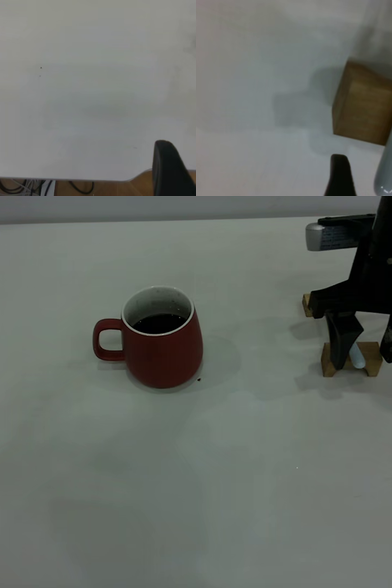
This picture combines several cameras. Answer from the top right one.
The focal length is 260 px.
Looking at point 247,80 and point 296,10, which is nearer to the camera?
point 296,10

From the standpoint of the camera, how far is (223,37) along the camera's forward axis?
150 millimetres

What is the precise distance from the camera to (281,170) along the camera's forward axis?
18.6cm

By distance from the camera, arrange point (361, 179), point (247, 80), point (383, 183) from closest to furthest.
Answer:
1. point (383, 183)
2. point (247, 80)
3. point (361, 179)

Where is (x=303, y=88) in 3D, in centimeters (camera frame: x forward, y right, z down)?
(15.7, 0.6, -0.6)

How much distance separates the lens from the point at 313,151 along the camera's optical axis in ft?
0.58

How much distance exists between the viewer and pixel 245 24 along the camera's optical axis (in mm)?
145

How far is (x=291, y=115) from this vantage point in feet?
0.55

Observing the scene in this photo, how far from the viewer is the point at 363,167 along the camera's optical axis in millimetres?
177

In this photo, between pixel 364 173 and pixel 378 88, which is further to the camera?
pixel 364 173

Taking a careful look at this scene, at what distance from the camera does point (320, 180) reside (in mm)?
186

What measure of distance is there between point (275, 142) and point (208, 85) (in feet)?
0.19

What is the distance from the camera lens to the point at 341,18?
0.453ft

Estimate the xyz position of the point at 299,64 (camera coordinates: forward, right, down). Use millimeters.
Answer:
(151, 3, -19)

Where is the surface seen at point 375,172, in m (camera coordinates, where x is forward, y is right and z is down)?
(0.180, 0.056, 0.052)

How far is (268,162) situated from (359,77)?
0.10m

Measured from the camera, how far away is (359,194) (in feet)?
0.62

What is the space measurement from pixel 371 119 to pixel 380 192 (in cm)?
3.3

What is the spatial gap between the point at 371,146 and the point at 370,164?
14 millimetres

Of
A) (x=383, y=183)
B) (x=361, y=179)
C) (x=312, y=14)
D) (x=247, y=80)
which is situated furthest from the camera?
(x=361, y=179)

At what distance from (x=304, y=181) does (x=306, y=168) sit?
1.2 cm

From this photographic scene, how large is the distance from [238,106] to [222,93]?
0.51 inches

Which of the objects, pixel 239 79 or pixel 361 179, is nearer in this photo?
pixel 239 79
